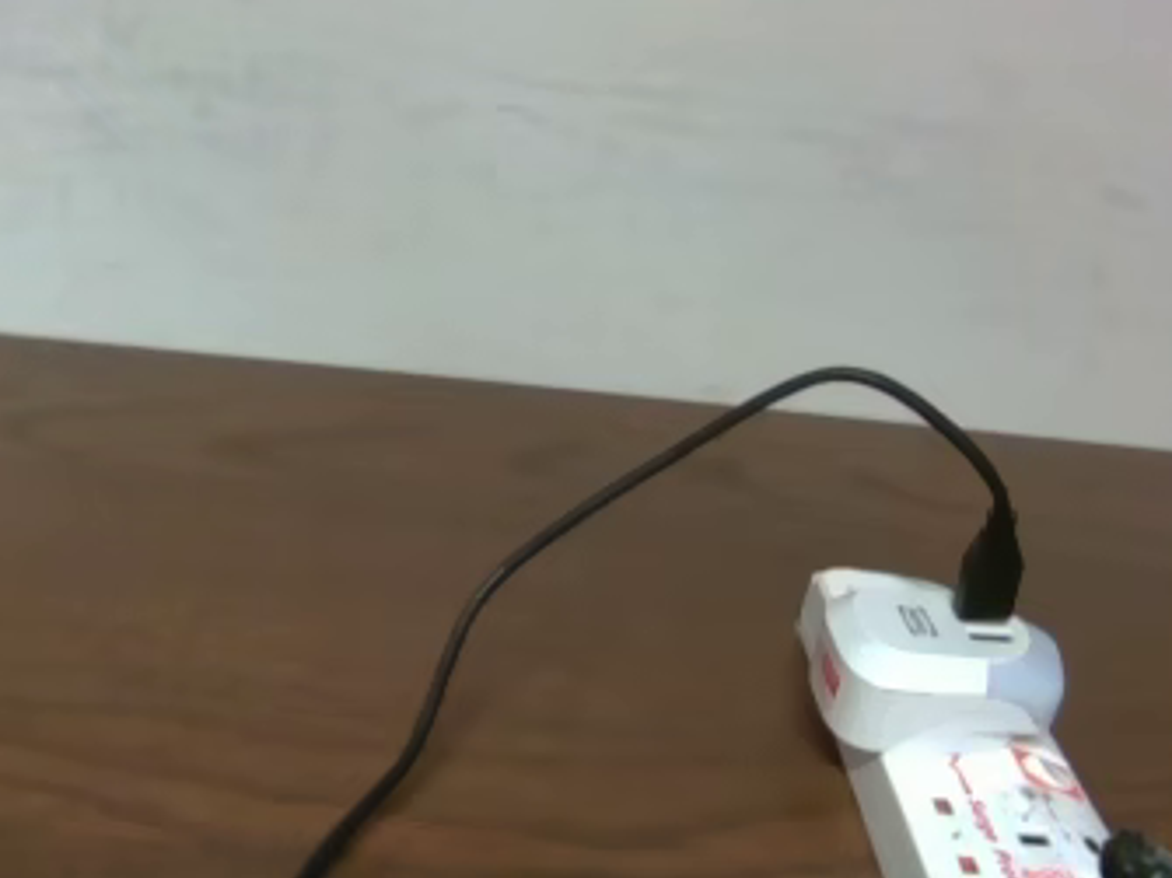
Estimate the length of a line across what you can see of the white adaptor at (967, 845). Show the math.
True size ≈ 6.2 cm
Opposite edges: (887, 875), (1084, 803)
Size in the image = √((1084 − 887)² + (875 − 803)²) = 210 px
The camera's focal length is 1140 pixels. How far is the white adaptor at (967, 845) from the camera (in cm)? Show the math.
Distance from the camera = focal length × true size ÷ size in the image = 1140 × 6.2 ÷ 210 = 33.7 cm
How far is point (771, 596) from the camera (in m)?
0.452
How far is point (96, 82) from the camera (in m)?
0.546
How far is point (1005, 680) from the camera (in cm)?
33.0
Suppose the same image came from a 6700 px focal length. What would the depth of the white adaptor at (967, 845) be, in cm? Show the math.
Distance from the camera = focal length × true size ÷ size in the image = 6700 × 6.2 ÷ 210 = 197.8 cm
